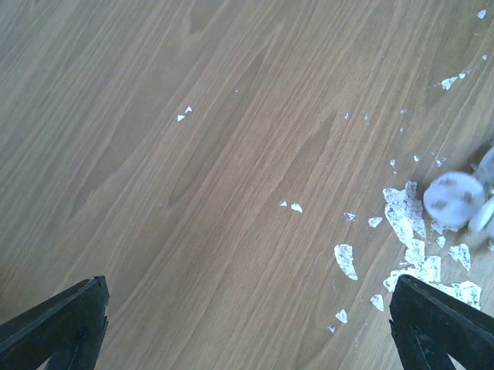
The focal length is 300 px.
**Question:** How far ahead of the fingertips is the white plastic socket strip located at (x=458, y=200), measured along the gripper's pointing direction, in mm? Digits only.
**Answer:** 104

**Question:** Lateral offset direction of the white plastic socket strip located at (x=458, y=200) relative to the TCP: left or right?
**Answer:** right

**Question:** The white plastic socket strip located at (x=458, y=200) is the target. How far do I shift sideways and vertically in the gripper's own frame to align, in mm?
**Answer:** right by 139 / down by 20

